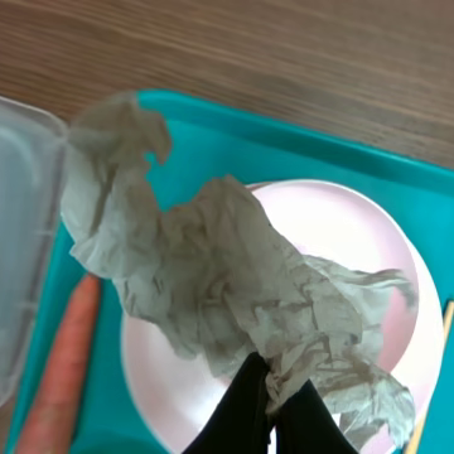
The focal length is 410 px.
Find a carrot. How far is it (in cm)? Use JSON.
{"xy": [47, 434], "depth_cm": 23.2}
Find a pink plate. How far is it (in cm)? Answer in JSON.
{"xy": [336, 225], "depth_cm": 20.4}
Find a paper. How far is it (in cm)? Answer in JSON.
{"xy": [212, 276], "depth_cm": 11.3}
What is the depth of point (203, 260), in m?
0.116
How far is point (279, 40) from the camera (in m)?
0.247
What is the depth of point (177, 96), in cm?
23.2
